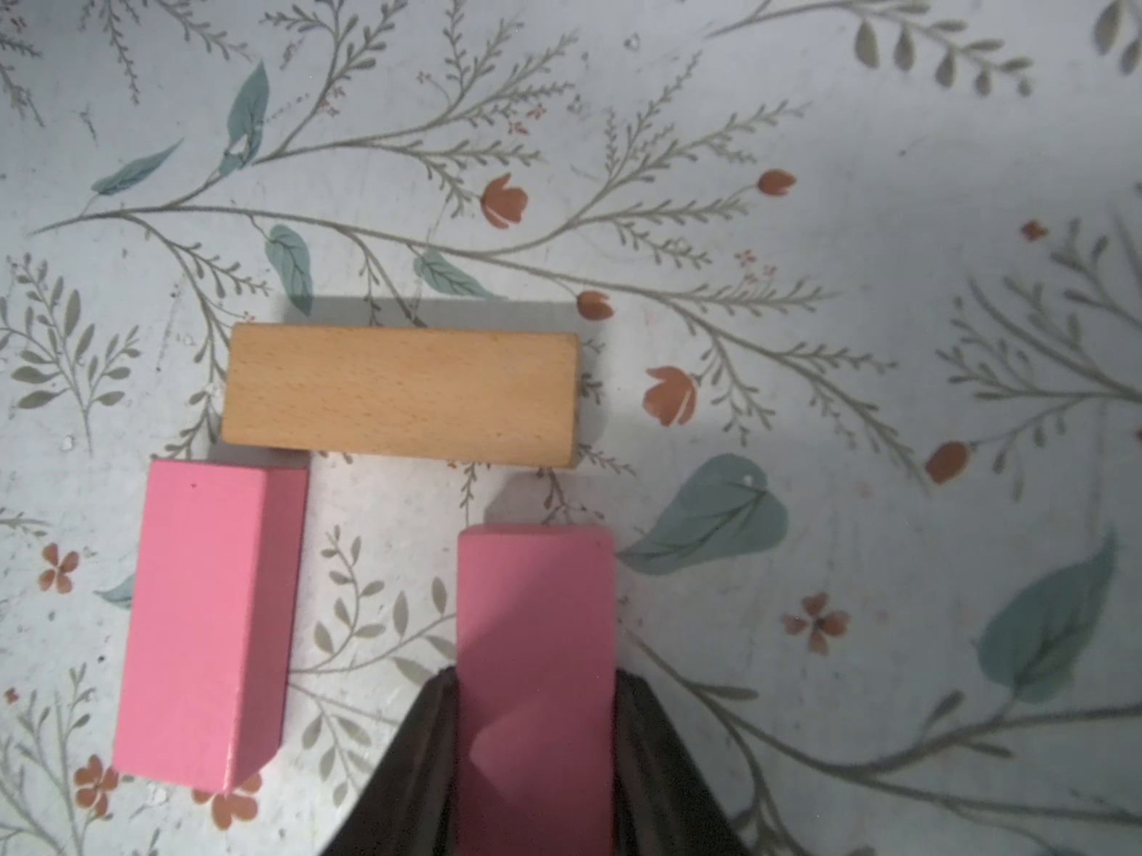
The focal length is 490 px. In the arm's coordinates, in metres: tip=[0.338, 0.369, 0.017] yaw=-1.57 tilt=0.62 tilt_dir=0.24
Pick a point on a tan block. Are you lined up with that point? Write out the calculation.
Tan block: at (401, 396)
Spot straight below the gripper: (544, 704)
Error right in the picture ~ -0.027 m
Error up in the picture ~ 0.056 m
Picture right, in the arm's axes = (cos(yaw), sin(yaw)) = (cos(-1.57), sin(-1.57)) = (0.001, -1.000)
Picture up, in the arm's axes = (-sin(yaw), cos(yaw)) = (1.000, 0.001)
Move = error right * picture right + error up * picture up = -0.027 * (0.001, -1.000) + 0.056 * (1.000, 0.001) = (0.056, 0.027) m
Goal = tip + move = (0.338, 0.369) + (0.056, 0.027) = (0.394, 0.396) m
Length of the move = sqrt(0.056**2 + 0.027**2) = 0.062 m
Lined up (within 0.02 m)? 0.062 >= 0.02, so no
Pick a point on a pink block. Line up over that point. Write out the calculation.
Pink block: at (539, 602)
Spot straight below the gripper: (544, 704)
Error right in the picture ~ 0.002 m
Error up in the picture ~ 0.022 m
Picture right, in the arm's axes = (cos(yaw), sin(yaw)) = (cos(-1.57), sin(-1.57)) = (0.001, -1.000)
Picture up, in the arm's axes = (-sin(yaw), cos(yaw)) = (1.000, 0.001)
Move = error right * picture right + error up * picture up = 0.002 * (0.001, -1.000) + 0.022 * (1.000, 0.001) = (0.022, -0.002) m
Goal = tip + move = (0.338, 0.369) + (0.022, -0.002) = (0.360, 0.367) m
Length of the move = sqrt(0.022**2 + (-0.002)**2) = 0.022 m
Lined up already (within 0.02 m)? 0.022 >= 0.02, so no
